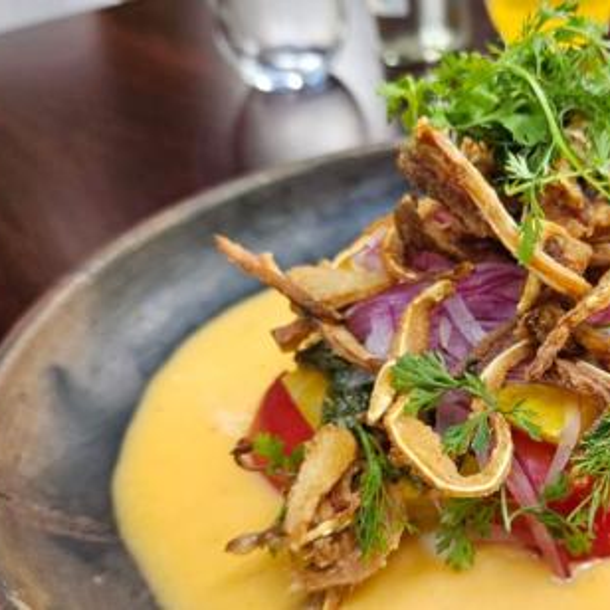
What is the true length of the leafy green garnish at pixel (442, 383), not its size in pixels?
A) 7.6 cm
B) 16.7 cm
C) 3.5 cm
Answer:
C
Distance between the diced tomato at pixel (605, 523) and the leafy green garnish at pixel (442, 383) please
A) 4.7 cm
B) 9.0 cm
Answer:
A
